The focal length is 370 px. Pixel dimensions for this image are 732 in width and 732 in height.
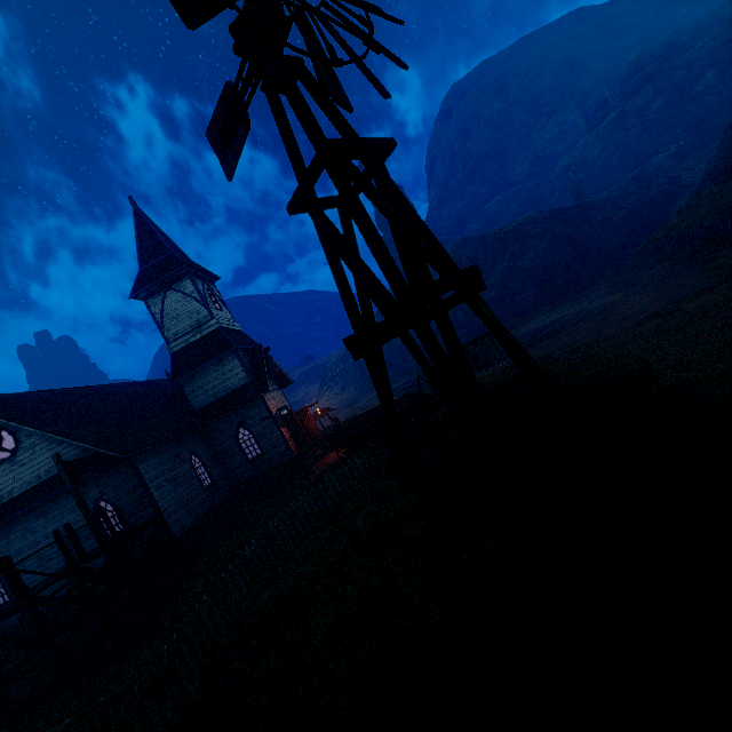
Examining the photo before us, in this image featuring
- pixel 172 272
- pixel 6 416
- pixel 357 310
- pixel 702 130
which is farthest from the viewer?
pixel 702 130

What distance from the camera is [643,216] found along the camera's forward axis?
118 ft

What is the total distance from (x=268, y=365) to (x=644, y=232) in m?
36.8

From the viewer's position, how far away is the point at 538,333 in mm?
23797

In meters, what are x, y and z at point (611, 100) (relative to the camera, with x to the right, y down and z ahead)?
(41.89, -45.41, 62.50)

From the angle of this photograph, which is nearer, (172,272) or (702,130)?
(172,272)

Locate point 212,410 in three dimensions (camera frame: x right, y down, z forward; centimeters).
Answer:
(-867, 248, 2062)

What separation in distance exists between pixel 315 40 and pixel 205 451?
66.8 feet

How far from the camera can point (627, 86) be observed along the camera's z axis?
5825 cm

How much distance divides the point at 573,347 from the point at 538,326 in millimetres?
12384

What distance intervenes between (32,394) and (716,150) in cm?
4670

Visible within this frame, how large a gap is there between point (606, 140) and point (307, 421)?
6763 centimetres

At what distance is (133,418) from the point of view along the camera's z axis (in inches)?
724

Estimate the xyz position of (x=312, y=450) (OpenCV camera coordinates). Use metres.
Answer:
(-3.01, 4.76, 20.72)

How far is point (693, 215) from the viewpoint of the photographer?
22.3 metres

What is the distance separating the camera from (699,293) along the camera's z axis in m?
13.2

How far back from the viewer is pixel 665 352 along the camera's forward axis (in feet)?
31.7

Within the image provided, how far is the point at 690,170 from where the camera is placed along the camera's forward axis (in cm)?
3991

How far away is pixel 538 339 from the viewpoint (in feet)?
71.3

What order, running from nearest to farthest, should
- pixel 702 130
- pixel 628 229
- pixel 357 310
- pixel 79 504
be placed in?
1. pixel 357 310
2. pixel 79 504
3. pixel 628 229
4. pixel 702 130

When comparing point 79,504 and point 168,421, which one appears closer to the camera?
point 79,504

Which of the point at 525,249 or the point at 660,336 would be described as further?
the point at 525,249

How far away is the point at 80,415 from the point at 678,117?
7214cm
